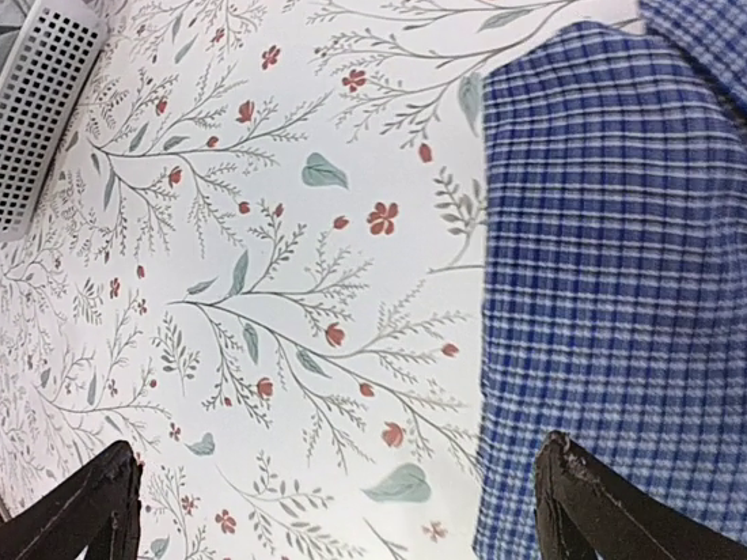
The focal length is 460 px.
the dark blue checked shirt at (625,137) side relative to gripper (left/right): Right
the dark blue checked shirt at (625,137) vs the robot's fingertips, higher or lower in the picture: Higher
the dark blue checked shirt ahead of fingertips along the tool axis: 3.2 inches
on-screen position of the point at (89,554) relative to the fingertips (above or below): Below
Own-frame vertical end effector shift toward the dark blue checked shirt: Up
